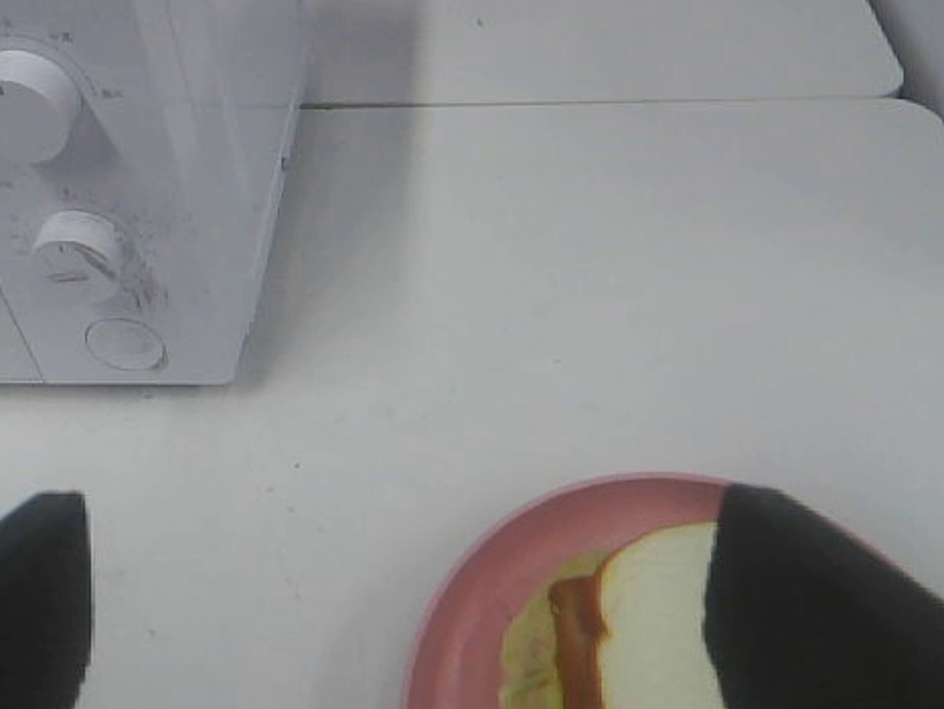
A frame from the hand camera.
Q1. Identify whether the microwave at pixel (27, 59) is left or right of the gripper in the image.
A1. left

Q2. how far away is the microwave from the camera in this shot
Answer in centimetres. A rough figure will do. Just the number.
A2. 35

